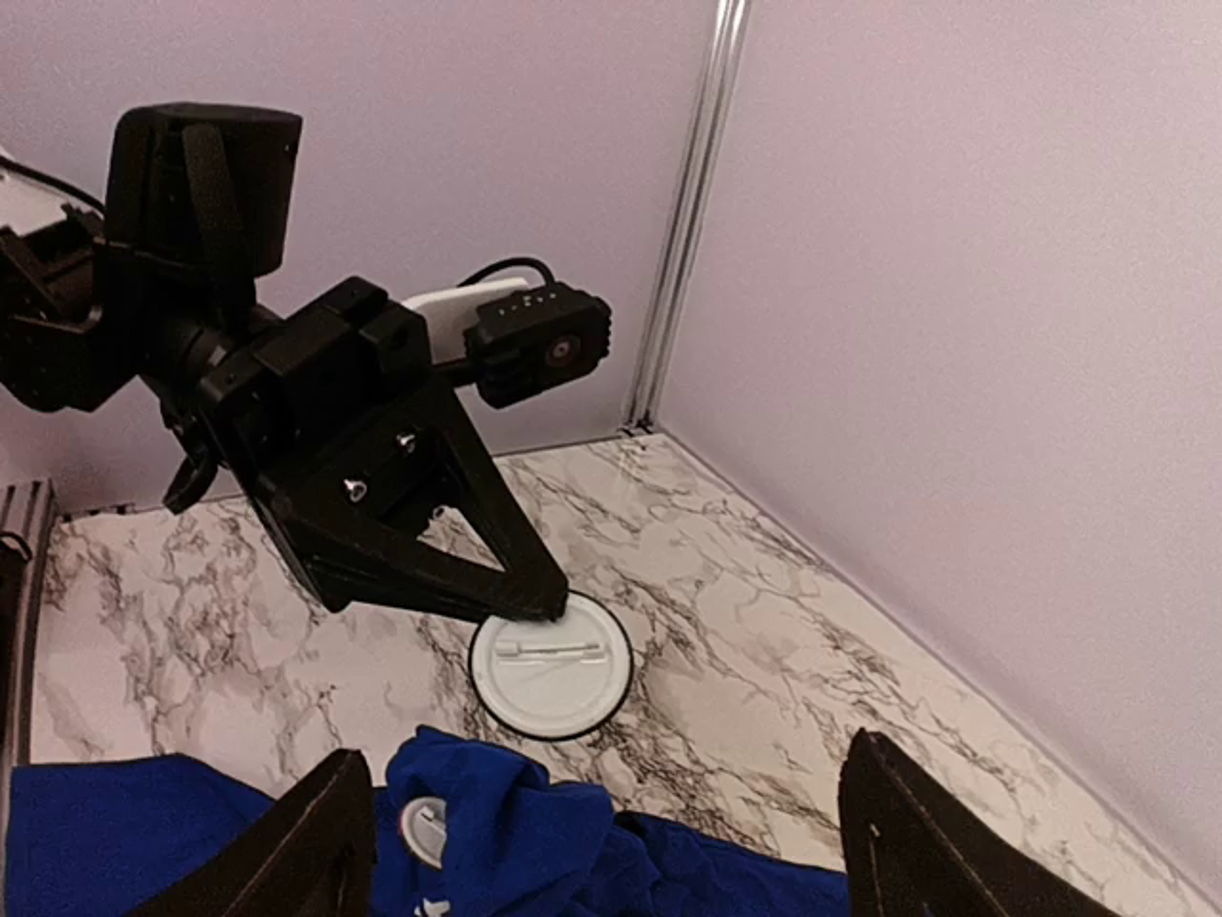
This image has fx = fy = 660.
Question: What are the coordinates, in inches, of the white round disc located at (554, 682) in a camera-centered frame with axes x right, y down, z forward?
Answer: [-0.4, 2.3, 6.4]

